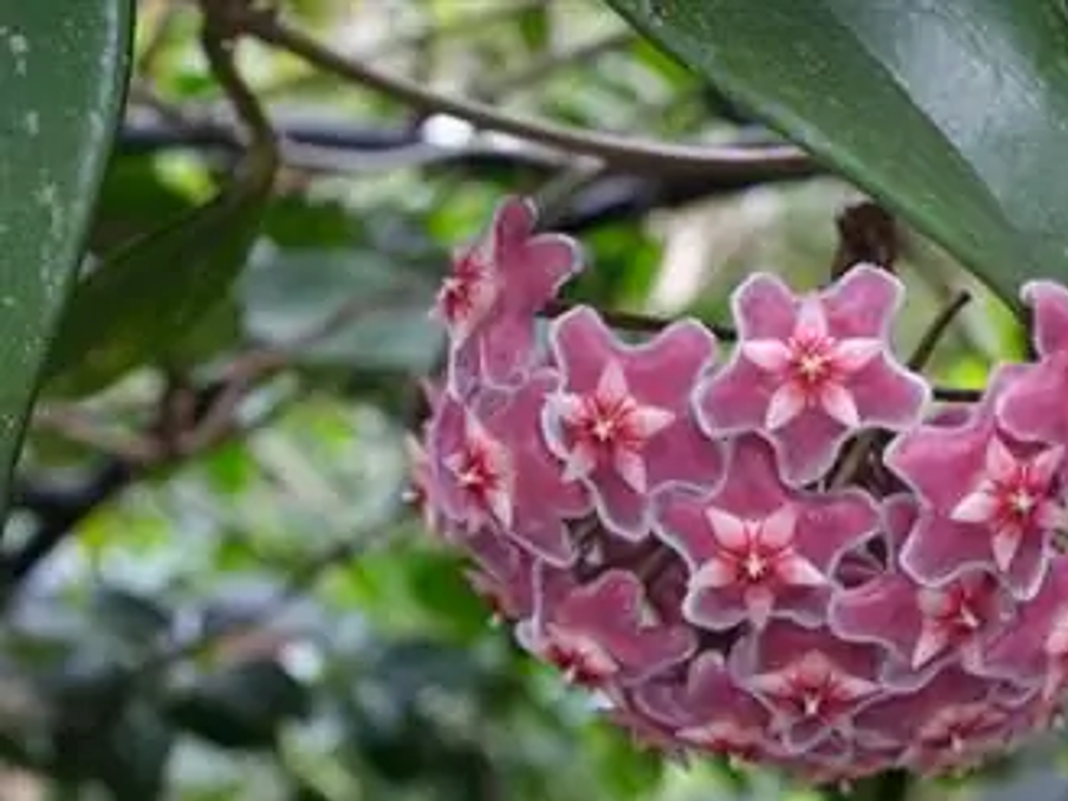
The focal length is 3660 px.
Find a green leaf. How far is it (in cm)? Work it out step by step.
Position in the image: (163, 286)
Endpoints: (53, 394), (277, 157)
Size in the image = sqrt((277 - 53)^2 + (394 - 157)^2) = 326 px
True size ≈ 3.3 cm
Depth = focal length * true size / size in the image = 3660 * 3.3 / 326 = 37.0 cm
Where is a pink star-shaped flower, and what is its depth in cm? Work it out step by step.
Position in the image: (813, 371)
Endpoints: (712, 432), (900, 299)
Size in the image = sqrt((900 - 712)^2 + (432 - 299)^2) = 230 px
True size ≈ 2.0 cm
Depth = focal length * true size / size in the image = 3660 * 2.0 / 230 = 31.8 cm
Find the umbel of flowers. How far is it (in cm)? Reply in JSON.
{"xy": [800, 514], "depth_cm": 31.4}
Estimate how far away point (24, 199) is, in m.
0.280
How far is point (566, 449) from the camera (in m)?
0.316
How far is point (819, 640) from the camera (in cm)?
32.2
